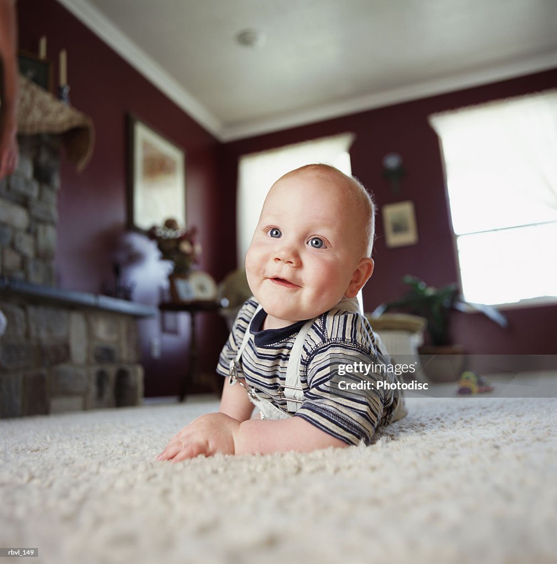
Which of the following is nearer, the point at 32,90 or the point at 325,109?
the point at 32,90

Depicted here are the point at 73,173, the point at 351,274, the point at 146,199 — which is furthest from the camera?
the point at 146,199

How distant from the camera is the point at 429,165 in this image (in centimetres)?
423

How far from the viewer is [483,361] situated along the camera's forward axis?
98.1 inches

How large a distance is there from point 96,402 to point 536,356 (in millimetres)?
3066

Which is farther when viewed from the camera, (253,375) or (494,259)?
(494,259)

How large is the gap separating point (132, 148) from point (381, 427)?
3178 mm

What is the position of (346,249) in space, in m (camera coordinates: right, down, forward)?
(0.10, -0.05, 0.73)

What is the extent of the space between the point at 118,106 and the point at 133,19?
585 mm

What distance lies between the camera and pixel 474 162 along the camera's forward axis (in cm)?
406

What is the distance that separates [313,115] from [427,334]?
2.34m

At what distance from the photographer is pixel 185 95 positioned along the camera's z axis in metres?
4.26

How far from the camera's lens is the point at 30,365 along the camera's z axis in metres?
2.05

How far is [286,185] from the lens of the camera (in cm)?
76

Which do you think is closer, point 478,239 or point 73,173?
point 73,173

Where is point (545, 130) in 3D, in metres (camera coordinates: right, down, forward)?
(2.19, -1.24, 3.88)

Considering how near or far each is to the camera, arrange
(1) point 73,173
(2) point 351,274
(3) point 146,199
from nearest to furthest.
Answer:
(2) point 351,274, (1) point 73,173, (3) point 146,199

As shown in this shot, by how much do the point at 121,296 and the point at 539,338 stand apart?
3214 mm

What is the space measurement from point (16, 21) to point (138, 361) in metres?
1.95

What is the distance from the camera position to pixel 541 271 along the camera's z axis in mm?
3799

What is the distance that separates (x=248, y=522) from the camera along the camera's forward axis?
319 mm

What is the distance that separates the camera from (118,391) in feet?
8.58

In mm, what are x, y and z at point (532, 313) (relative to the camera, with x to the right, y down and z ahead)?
(2053, 252, 3832)
